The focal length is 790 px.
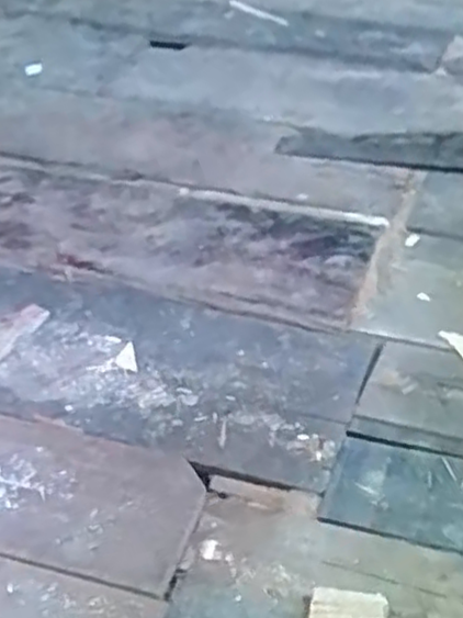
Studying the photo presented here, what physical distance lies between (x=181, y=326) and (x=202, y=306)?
0.04 m

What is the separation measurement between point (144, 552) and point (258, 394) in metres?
0.20

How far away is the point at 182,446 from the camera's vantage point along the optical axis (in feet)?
2.52

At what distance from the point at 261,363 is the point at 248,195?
0.887ft

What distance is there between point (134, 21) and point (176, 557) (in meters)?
1.05

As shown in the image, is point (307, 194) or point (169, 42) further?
point (169, 42)

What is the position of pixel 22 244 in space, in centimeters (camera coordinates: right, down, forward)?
(-25.0, -7.4, 101.3)

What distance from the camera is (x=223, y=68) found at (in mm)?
1225

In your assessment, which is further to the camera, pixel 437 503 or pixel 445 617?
pixel 437 503

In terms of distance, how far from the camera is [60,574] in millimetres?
679

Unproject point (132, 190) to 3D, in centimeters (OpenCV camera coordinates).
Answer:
(-12.0, -14.4, 103.5)

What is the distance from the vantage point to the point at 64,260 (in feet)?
3.18

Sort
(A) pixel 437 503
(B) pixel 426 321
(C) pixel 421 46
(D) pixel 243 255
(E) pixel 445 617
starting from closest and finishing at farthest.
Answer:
1. (E) pixel 445 617
2. (A) pixel 437 503
3. (B) pixel 426 321
4. (D) pixel 243 255
5. (C) pixel 421 46

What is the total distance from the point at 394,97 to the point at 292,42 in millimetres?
228

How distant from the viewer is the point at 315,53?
4.128 feet

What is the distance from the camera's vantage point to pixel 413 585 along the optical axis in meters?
0.64

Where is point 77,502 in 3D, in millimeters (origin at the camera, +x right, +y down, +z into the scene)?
(-139, 176, 724)

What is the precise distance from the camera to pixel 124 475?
0.75m

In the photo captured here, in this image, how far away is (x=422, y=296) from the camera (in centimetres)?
86.6

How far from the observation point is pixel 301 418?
0.78 m

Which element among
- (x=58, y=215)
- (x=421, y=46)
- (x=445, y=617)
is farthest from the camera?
(x=421, y=46)

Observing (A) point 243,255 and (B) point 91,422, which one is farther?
(A) point 243,255

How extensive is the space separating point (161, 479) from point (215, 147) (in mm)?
499
